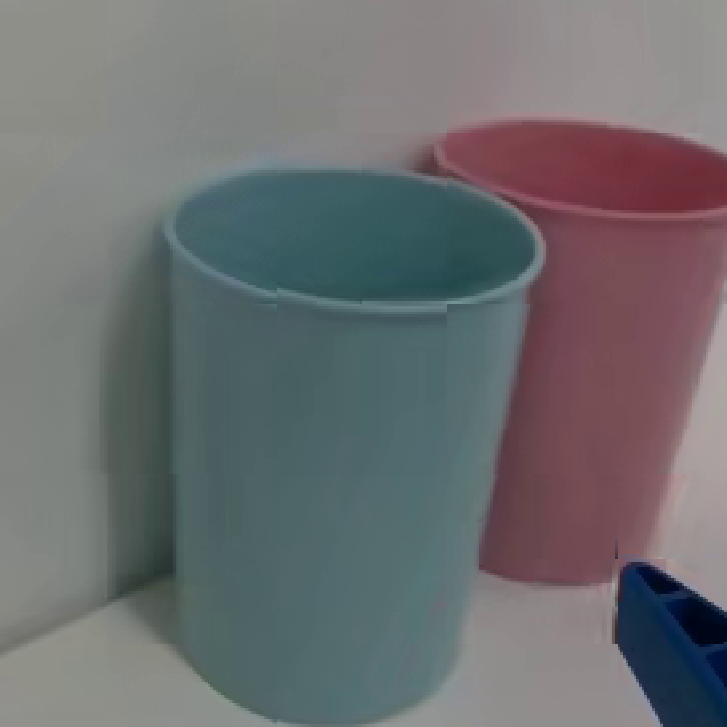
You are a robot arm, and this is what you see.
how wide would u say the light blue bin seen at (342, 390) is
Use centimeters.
Something like 14.2 cm.
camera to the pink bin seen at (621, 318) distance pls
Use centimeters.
It's about 50.5 cm away.
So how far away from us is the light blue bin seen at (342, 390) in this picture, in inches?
About 16.1 in from the camera.
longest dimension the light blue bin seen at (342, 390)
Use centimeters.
26.6 cm end to end.
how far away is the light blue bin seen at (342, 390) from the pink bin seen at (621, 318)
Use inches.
Straight line: 7.0 in.
